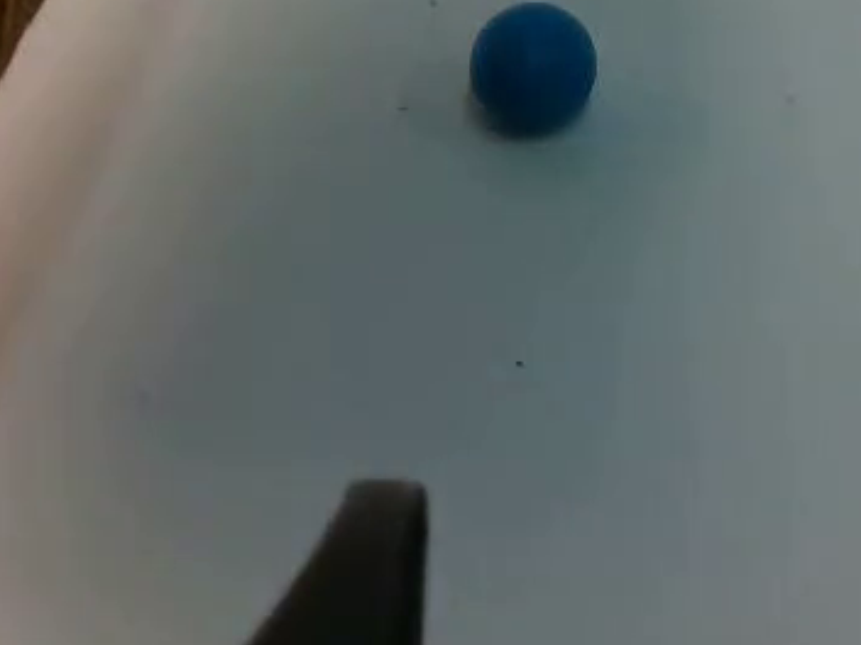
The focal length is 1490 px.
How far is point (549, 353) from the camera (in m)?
0.471
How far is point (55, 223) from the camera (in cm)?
52.6
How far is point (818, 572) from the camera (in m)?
0.416
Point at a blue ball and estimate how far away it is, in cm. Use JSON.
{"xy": [532, 59], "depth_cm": 50.3}
